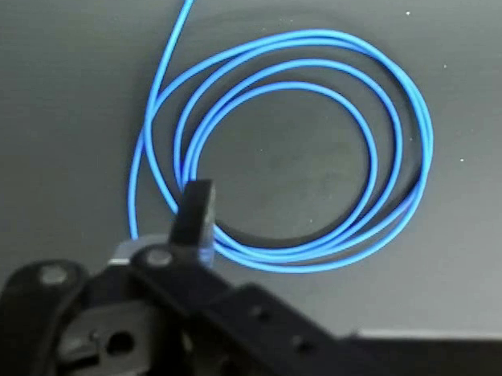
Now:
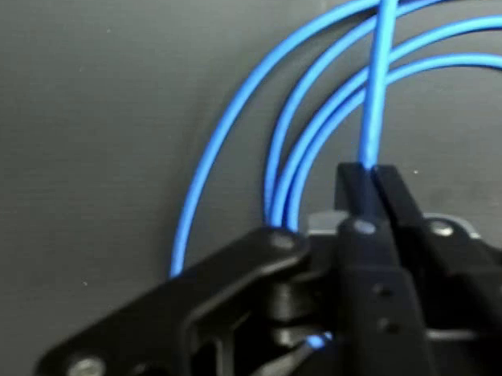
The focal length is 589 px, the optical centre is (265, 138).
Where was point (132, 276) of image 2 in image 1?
[108, 224]
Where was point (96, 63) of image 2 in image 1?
[66, 112]
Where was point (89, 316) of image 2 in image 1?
[87, 247]
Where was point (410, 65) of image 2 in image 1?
[247, 93]
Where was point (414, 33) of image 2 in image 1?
[248, 74]
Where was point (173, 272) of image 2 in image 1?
[130, 220]
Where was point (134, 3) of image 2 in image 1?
[82, 77]
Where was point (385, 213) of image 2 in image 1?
on the gripper
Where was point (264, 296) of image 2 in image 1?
on the gripper
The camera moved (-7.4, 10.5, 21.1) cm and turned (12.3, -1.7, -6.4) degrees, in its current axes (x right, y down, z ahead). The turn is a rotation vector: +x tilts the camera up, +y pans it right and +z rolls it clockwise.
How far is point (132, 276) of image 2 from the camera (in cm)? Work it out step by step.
In image 1: (108, 224)
Lens distortion: small
Corrected for the turn = (108, 224) rotated by (-12.3, 1.7, 6.4) degrees = (103, 339)
Disparity in y = 339 - 276 = 63 px
Pixels from centre = 339 - 138 = 201 px
Depth = (focal length × move down - pixels from centre × move ahead) / disparity = (589 × 10.5 - 201 × 21.1) / 63 = (6184.5 - 4241.1) / 63 = 1943.4 / 63 = 30.8 cm
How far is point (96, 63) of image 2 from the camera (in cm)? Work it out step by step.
In image 1: (66, 112)
Lens distortion: small
Corrected for the turn = (66, 112) rotated by (-12.3, 1.7, 6.4) degrees = (81, 218)
Disparity in y = 218 - 63 = 155 px
Pixels from centre = 218 - 138 = 80 px
Depth = (focal length × move down - pixels from centre × move ahead) / disparity = (589 × 10.5 - 80 × 21.1) / 155 = (6184.5 - 1688) / 155 = 4496.5 / 155 = 29.0 cm
